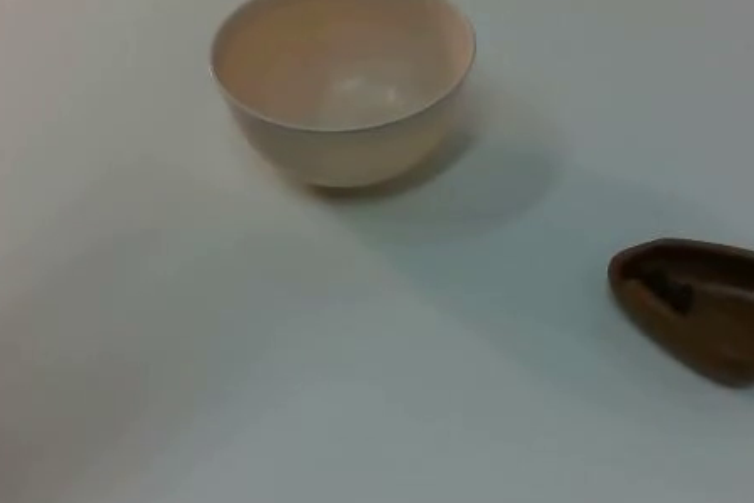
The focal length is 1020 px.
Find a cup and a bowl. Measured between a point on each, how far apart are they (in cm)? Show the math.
Cup: pixel (711, 308), depth ≈ 50.9 cm
Bowl: pixel (344, 74), depth ≈ 63.0 cm
Difference across the image ≈ 23.7 cm
Depth difference = 63.0 − 50.9 = 12.1 cm
Total distance = √(difference across the image² + depth difference²) = √(23.7² + 12.1²) = 26.6 cm
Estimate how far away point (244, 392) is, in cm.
49.1
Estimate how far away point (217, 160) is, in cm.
60.5
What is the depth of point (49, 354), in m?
0.510
